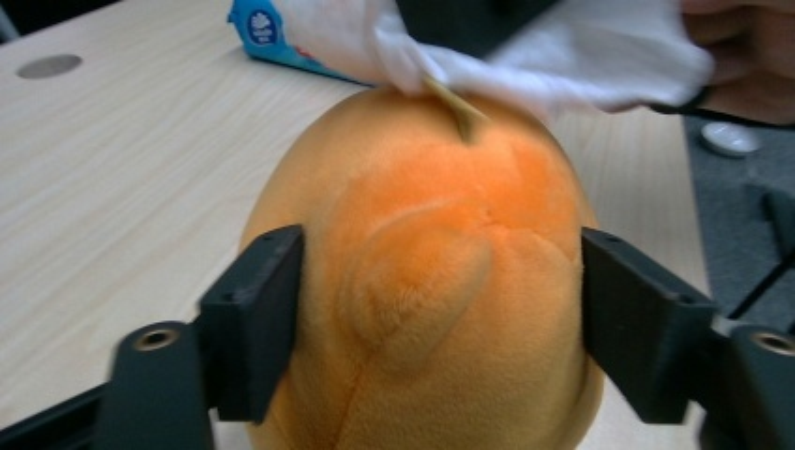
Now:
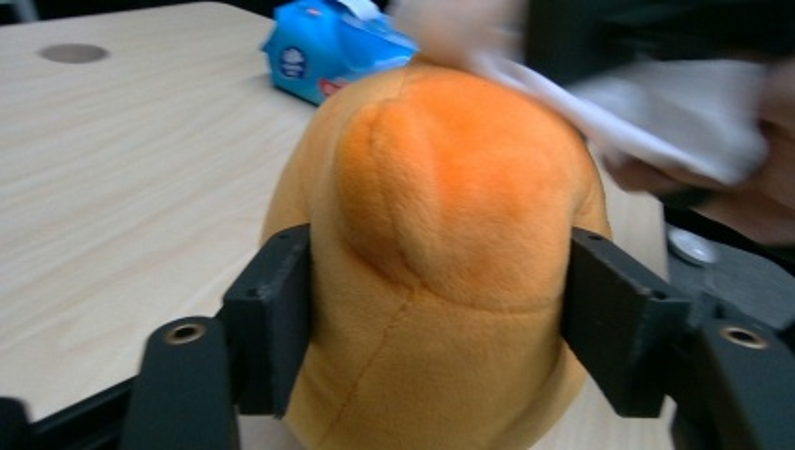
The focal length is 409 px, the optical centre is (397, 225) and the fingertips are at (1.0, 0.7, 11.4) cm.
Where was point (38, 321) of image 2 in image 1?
[64, 330]
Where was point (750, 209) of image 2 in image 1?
[759, 92]
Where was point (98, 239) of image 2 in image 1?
[105, 243]
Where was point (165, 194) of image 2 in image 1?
[161, 187]
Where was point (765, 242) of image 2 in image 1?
[786, 123]
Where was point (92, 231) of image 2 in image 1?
[99, 237]
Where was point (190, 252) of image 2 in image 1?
[193, 240]
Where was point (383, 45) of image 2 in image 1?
out of view
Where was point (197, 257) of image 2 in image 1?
[201, 244]
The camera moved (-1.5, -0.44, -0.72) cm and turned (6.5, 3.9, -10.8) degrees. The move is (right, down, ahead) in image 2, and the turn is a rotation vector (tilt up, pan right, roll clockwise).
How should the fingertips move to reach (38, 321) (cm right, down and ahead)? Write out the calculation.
Same point in image 1: (64, 330)
Lens distortion: small
Without the rotation = (64, 330) rotated by (-6.5, -3.9, 10.8) degrees = (-16, 315)
Shift in x = -16 − 38 = -54 px
Pixels from centre = -16 − 397 = -413 px
Depth = (focal length × move right − pixels from centre × move ahead) / shift = (409 × (-1.5) − (-413) × (-0.72)) / (-54) = (-613.5 − 297.36) / (-54) = -910.86 / (-54) = 16.9 cm
Right of the camera ≈ -15.0 cm
Down from the camera ≈ 4.0 cm
From the fingertips = (right, down, depth) − fingertips = (-15.0, 4.0, 16.9) − (1.0, 0.7, 11.4) = (-16.0, 3.3, 5.5) cm
Between the fingers? no
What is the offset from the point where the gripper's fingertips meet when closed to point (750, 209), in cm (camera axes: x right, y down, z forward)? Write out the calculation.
Same point in image 1: (759, 92)
Lens distortion: too large to triangulate
Depth by eye ≈ 17.7 cm
Right of the camera ≈ 15.5 cm
Down from the camera ≈ -0.7 cm
From the fingertips = (right, down, depth) − fingertips = (15.5, -0.7, 17.7) − (1.0, 0.7, 11.4) = (14.5, -1.4, 6.3) cm
Between the fingers? no
